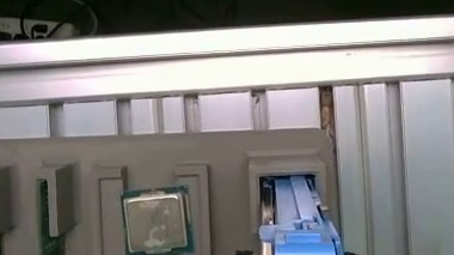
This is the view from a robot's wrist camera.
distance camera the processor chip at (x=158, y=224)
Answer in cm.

26.1 centimeters

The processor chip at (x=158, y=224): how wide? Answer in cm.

3.5 centimeters

